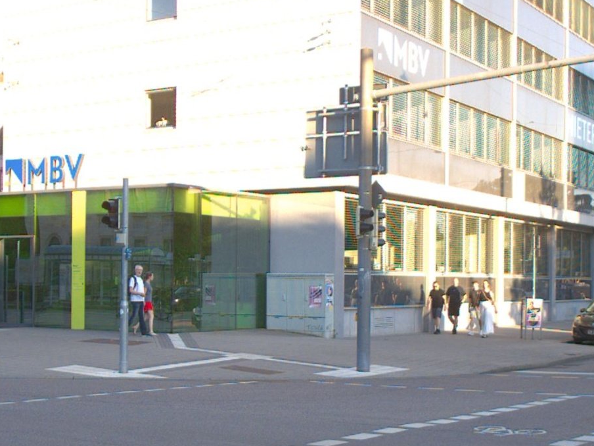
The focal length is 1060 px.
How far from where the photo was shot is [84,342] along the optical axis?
81.4 ft

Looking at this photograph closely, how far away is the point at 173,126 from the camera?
3393 cm

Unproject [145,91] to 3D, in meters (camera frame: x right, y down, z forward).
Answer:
(-4.94, -4.08, 34.57)

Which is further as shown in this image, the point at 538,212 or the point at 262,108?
the point at 538,212

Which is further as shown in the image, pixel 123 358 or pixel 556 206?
pixel 556 206

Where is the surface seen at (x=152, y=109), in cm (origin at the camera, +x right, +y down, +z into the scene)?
(-477, -357, 3498)

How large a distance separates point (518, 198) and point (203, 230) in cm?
1739

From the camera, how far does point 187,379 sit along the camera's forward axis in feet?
62.0

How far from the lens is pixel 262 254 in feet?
106

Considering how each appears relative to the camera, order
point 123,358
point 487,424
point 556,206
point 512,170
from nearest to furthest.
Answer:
point 487,424 → point 123,358 → point 512,170 → point 556,206

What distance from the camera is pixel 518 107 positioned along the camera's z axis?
43.0 meters

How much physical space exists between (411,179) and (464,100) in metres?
5.88

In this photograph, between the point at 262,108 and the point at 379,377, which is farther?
the point at 262,108

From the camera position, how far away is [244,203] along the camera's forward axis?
3260cm

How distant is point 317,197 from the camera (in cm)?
3147

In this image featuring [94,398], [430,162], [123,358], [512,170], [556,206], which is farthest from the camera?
[556,206]

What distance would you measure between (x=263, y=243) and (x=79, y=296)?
595 cm

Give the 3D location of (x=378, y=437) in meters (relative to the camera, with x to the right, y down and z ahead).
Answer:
(0.84, 2.10, 10.91)

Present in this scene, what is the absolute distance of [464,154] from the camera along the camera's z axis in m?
38.2

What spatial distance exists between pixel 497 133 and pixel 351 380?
76.7 feet

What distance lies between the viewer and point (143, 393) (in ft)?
51.9

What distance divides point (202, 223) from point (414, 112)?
9420mm

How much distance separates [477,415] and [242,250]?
64.2 ft
